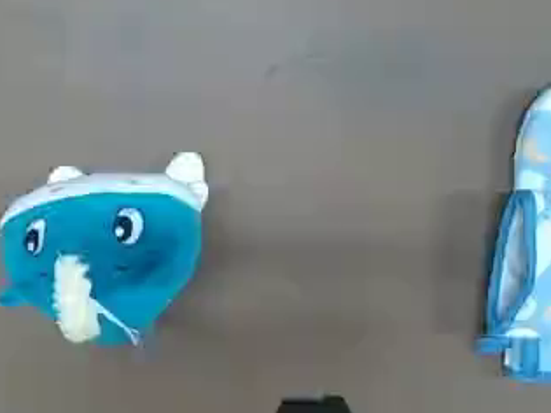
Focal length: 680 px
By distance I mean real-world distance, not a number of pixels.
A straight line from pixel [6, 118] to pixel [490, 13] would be 0.423m long.
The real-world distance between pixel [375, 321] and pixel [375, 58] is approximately 0.231m.
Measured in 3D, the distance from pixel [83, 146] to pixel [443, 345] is 0.369m.
